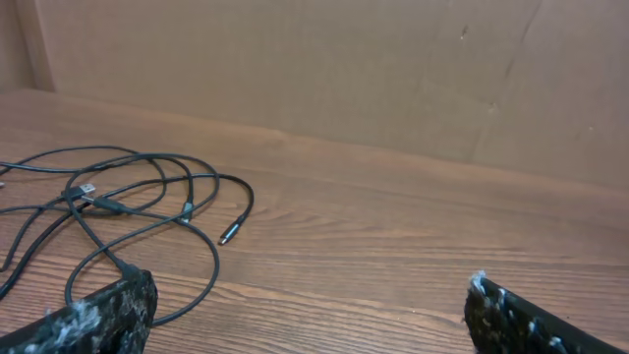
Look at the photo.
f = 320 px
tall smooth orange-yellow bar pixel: not in frame
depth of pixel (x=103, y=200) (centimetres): 34.0
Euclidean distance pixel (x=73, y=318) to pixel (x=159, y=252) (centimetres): 27.2
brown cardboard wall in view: yes
